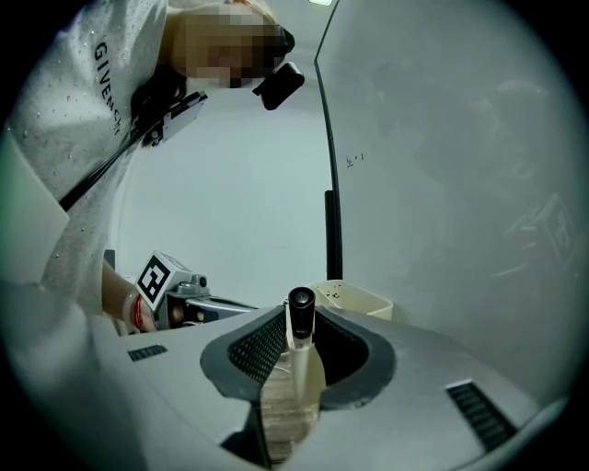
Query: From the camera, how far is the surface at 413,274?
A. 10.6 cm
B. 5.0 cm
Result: A. 10.6 cm
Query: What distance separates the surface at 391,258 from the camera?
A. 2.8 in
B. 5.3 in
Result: B. 5.3 in
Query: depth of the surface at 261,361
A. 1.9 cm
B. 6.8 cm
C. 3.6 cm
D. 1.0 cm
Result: B. 6.8 cm
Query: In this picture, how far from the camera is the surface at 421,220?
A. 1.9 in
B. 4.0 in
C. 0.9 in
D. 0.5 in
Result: B. 4.0 in
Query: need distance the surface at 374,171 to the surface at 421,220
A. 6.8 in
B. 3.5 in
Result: B. 3.5 in
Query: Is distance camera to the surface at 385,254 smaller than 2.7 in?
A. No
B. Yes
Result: A. No
